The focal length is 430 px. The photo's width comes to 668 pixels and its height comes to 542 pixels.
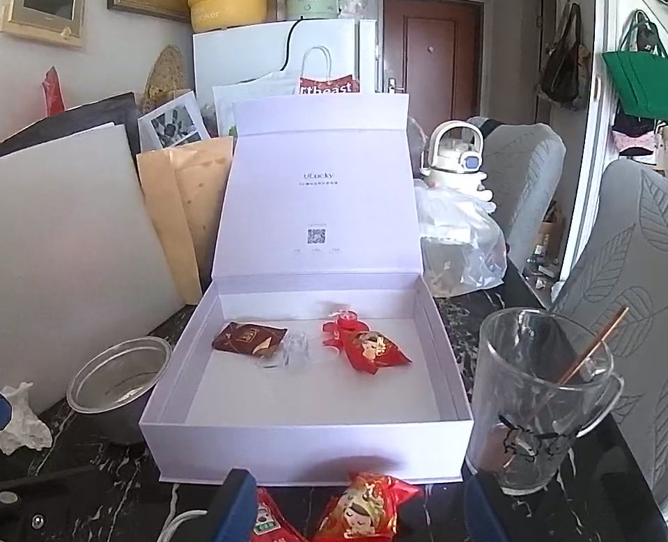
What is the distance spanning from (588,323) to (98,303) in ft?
2.062

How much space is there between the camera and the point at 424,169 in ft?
2.269

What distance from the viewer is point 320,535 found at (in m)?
0.215

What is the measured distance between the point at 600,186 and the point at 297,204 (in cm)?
45.3

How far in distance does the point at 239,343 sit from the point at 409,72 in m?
4.002

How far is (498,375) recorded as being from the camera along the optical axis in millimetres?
221

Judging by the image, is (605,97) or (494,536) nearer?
(494,536)

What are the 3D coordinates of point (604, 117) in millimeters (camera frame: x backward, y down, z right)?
(-1665, -810, 1247)

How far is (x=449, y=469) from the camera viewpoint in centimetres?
26.7

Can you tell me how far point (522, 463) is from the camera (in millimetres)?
230

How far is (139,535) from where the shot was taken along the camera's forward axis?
0.231 m

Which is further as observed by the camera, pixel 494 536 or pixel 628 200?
pixel 628 200

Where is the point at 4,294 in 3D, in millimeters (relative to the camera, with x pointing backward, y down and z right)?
(-314, 2, -307)

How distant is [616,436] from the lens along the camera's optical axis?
29.5 centimetres

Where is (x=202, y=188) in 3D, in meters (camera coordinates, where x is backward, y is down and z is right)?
(-0.521, -0.109, -0.165)

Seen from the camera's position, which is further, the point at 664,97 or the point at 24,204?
the point at 664,97

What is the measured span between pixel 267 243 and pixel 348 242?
89mm

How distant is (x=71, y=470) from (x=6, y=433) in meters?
0.272

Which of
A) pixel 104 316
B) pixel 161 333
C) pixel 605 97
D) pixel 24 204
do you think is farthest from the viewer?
pixel 605 97

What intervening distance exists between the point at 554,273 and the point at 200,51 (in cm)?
199.4

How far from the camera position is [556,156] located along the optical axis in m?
0.642

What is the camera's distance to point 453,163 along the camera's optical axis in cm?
65.3

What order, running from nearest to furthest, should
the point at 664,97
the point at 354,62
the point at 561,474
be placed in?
1. the point at 561,474
2. the point at 354,62
3. the point at 664,97
